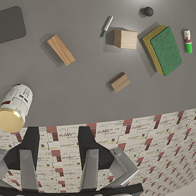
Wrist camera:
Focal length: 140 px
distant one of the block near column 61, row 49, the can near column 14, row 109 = block
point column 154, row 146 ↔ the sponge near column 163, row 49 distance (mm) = 1848
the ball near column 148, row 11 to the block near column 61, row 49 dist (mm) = 233
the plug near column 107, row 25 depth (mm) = 299
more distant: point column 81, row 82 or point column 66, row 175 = point column 66, row 175
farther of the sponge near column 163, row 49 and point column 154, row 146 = point column 154, row 146
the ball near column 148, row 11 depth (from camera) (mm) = 290
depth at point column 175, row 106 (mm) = 496
